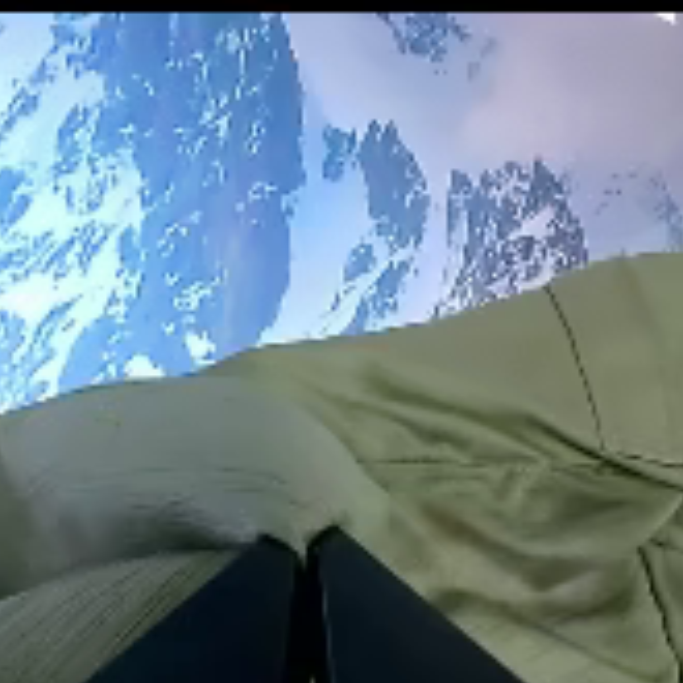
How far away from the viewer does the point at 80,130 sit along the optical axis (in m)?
0.388

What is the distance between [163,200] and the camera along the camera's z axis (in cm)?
40.4

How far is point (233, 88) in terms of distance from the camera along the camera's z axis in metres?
0.433

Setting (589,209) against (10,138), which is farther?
(589,209)

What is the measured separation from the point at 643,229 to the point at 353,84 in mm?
206

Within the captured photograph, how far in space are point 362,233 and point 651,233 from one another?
8.24 inches

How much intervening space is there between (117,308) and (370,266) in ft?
0.419

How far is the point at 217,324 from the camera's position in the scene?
1.335 ft

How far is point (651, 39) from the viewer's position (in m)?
0.611

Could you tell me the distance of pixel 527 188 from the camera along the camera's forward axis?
52.9cm

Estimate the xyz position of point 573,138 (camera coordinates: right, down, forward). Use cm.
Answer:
(12.7, -11.1, 55.7)

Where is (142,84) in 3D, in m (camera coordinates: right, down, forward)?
(-0.081, -0.105, 0.407)

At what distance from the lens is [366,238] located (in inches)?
18.15

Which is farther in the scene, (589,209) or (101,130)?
(589,209)

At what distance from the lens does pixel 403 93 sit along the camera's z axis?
0.492m

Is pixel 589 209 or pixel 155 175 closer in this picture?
pixel 155 175

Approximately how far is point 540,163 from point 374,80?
0.110 meters

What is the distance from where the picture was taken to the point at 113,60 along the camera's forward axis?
1.319ft

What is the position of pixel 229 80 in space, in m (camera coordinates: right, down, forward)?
(-0.048, -0.113, 0.432)

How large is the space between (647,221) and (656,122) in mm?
64

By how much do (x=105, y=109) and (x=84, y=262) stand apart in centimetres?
6.5
